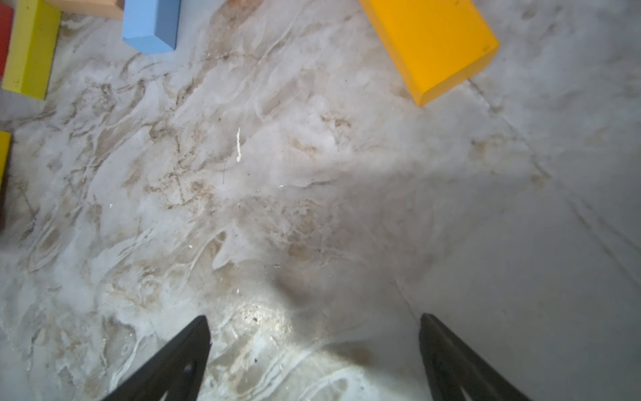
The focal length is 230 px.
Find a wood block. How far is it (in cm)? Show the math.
Pixel: (150, 21)
Opposite edges: (123, 26), (177, 26)
Apparent span = 177 - 123 = 54 px
Actual span ≈ 3.2 cm
Distance = focal length · actual span / apparent span = 230 · 3.2 / 54 = 13.6 cm
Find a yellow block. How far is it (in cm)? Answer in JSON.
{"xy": [439, 40], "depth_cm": 8.7}
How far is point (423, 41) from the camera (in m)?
0.088
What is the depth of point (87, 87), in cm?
17.1
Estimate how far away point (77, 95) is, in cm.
17.5
